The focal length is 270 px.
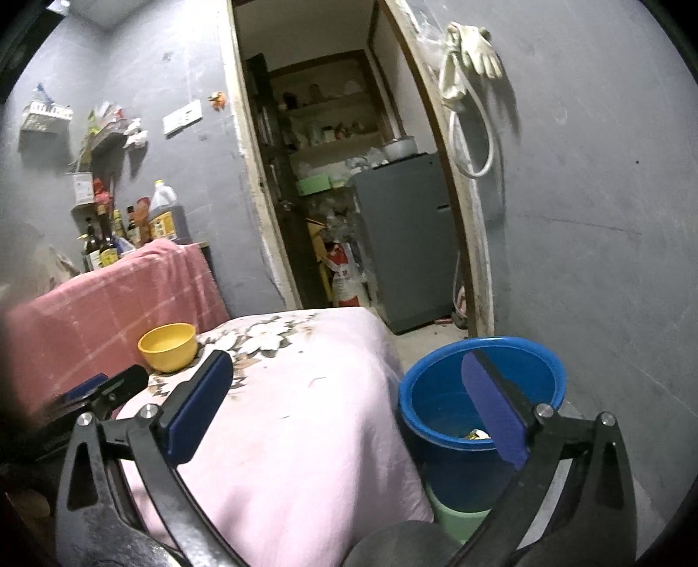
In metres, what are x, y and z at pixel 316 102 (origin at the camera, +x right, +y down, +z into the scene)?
(-0.219, -1.446, 1.869)

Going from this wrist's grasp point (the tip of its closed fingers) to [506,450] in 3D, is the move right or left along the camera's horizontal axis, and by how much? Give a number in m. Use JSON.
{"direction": "right", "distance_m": 0.053}

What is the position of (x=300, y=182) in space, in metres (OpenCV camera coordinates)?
(-0.325, -0.726, 1.938)

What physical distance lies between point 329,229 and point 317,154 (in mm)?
700

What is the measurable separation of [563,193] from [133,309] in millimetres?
1072

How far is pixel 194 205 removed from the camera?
83.8 cm

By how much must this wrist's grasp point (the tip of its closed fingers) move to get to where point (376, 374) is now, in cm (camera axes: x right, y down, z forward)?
(4.0, 8.7, 19.4)

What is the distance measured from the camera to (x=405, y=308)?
135.0cm

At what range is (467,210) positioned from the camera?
880mm

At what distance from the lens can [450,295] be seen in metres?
1.326

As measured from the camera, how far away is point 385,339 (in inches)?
18.79

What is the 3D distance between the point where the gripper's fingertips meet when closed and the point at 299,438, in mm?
181

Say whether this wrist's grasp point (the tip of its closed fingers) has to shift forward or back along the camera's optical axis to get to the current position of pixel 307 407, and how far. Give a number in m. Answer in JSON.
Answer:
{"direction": "forward", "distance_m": 0.153}

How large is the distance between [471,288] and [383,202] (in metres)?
0.553

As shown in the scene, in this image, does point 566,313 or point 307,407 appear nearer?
point 307,407

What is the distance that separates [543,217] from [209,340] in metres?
0.955

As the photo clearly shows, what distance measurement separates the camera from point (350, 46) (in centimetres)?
165.9

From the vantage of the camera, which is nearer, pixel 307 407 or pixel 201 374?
pixel 201 374

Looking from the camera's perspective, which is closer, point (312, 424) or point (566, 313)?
point (312, 424)

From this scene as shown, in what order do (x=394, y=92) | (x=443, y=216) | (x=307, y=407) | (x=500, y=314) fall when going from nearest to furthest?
(x=307, y=407)
(x=500, y=314)
(x=443, y=216)
(x=394, y=92)

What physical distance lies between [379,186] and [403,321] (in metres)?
0.693

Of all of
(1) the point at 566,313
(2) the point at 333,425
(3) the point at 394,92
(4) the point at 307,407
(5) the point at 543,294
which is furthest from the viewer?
(3) the point at 394,92

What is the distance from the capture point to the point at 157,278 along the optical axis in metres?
0.551

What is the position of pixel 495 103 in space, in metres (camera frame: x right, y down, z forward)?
(0.490, -0.562, 0.625)

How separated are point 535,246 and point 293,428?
83.9 centimetres

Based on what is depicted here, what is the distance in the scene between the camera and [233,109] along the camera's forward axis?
2.510ft

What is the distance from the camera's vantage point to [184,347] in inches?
17.75
